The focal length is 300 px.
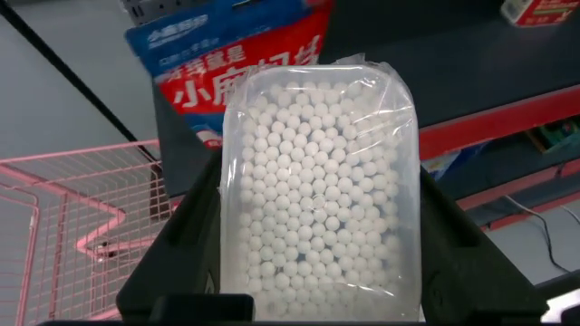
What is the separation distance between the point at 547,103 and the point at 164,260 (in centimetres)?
49.1

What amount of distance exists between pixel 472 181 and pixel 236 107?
78.1 centimetres

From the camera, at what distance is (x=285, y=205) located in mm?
112

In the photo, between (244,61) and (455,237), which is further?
(244,61)

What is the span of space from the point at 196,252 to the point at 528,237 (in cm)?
148.1

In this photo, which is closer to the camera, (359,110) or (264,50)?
(359,110)

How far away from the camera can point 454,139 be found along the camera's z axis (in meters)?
0.379

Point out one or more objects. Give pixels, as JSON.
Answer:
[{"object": "pink cart", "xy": [62, 217]}]

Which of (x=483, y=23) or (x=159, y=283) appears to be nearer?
(x=159, y=283)

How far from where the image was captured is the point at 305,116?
0.381 ft

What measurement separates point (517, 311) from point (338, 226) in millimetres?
55

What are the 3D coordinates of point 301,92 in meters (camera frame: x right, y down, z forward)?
(0.006, -0.030, 0.118)

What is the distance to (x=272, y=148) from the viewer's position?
0.374ft

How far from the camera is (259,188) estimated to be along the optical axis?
0.113m

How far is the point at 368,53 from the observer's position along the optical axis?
0.408m

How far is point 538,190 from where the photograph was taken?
43.63 inches

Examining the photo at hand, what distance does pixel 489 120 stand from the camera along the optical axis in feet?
1.225

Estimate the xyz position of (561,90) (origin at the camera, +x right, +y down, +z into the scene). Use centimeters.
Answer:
(35.1, -10.1, 37.1)
